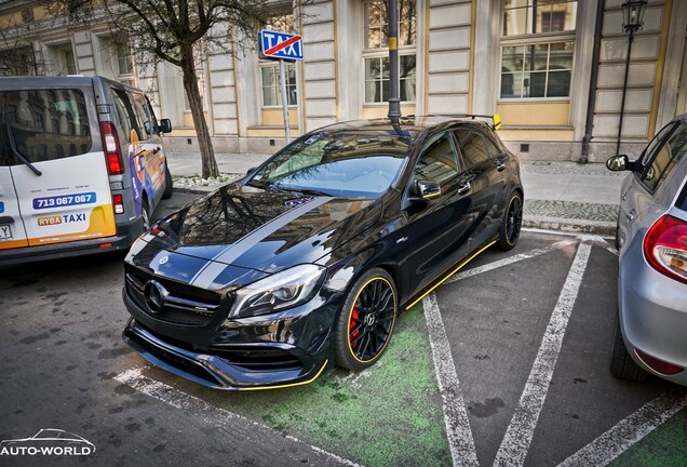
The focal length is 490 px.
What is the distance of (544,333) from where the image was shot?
3.94 meters

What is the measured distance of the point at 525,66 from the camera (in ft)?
39.3

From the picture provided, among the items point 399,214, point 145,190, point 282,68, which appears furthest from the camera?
point 282,68

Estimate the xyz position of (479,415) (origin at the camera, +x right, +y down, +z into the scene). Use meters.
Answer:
(0.81, 1.09, 2.95)

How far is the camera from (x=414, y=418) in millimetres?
2928

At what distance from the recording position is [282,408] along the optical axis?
10.1ft

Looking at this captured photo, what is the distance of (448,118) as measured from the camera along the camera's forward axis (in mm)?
5168

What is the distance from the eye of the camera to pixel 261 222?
3488 millimetres

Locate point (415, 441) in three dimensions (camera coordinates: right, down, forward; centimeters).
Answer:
(40, 115, 274)

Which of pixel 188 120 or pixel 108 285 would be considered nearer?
pixel 108 285

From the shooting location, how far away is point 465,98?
1230cm

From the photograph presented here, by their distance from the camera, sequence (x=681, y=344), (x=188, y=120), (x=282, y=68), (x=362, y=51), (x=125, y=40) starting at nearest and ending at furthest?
(x=681, y=344)
(x=282, y=68)
(x=125, y=40)
(x=362, y=51)
(x=188, y=120)

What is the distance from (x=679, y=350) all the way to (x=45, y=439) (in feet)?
11.5

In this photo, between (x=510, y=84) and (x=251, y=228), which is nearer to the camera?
(x=251, y=228)

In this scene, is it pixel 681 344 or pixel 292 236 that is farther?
pixel 292 236

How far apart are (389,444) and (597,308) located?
8.60 feet

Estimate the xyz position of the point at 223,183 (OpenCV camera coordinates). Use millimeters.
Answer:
(-2593, -1081, 10633)

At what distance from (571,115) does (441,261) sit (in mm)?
8995

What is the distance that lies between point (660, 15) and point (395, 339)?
10156 mm

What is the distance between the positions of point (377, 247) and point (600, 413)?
1680mm

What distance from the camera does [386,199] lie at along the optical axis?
3.71 m

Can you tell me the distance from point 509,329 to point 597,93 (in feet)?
29.6

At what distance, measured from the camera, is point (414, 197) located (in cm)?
388
